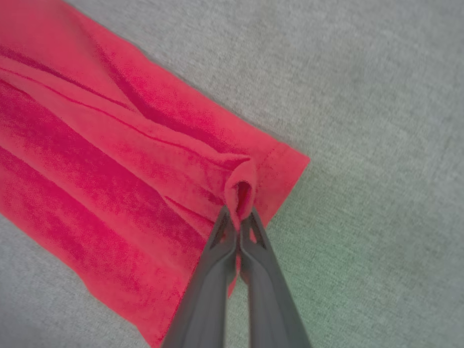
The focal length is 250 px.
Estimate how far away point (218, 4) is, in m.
0.145
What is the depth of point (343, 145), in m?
0.132
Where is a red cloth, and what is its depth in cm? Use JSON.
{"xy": [107, 158], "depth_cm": 14.2}
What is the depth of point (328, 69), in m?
0.136
